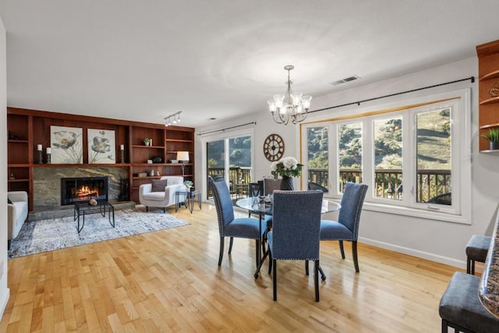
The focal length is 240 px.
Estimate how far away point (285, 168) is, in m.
2.79
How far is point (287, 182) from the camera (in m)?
2.86
